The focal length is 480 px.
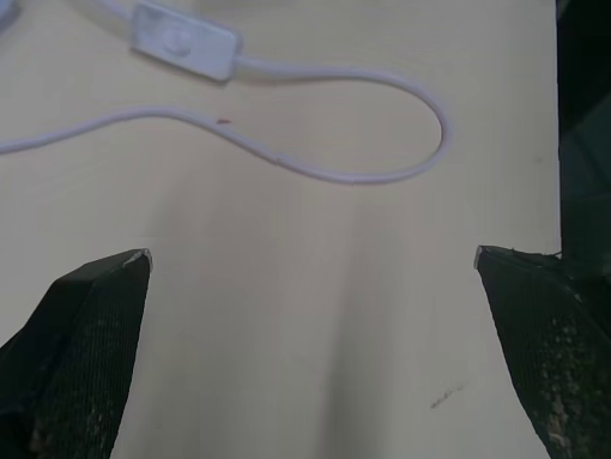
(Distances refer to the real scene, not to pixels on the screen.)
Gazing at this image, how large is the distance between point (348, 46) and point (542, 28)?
0.407 feet

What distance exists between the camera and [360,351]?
0.582 feet

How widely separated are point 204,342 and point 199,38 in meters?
0.145

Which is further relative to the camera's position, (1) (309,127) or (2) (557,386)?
(1) (309,127)

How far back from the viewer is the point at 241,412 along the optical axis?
0.160 m

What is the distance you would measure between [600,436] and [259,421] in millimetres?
114

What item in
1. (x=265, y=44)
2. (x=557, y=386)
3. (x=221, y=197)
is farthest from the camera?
(x=265, y=44)

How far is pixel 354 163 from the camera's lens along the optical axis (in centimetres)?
22.2

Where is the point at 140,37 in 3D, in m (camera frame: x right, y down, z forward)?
(-0.083, -0.096, 0.229)

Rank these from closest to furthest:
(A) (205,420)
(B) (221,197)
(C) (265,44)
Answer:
(A) (205,420) → (B) (221,197) → (C) (265,44)

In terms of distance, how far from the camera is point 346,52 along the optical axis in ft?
0.849

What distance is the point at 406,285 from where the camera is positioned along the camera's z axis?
0.193 m

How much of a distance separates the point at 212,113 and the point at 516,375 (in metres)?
0.182

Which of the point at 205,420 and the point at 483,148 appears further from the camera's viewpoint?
the point at 483,148

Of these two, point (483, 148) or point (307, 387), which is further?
point (483, 148)

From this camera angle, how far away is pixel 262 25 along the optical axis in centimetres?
26.2

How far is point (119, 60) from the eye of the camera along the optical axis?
236 mm

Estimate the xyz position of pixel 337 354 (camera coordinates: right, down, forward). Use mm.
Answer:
(11, 46, 176)

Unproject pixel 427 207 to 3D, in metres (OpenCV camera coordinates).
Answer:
(0.054, -0.010, 0.214)

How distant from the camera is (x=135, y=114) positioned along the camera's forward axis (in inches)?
8.65

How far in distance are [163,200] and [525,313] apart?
0.153 metres

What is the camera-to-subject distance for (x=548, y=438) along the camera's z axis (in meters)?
0.079

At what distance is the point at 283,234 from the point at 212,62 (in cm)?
9.7
